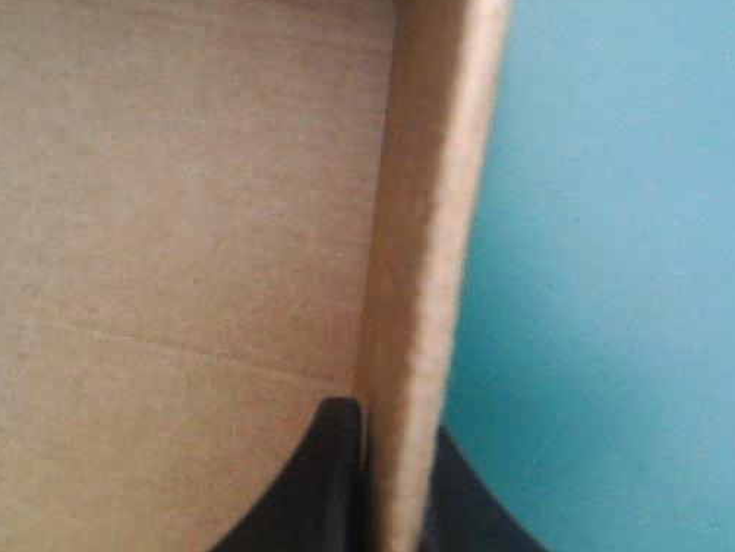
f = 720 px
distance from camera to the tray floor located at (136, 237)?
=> About 7.3 inches.
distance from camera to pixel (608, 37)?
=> About 6.8 inches.
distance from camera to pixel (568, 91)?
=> About 6.9 inches.
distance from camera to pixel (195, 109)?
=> About 7.1 inches.
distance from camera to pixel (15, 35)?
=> About 7.2 inches.
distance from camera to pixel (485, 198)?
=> About 7.1 inches.
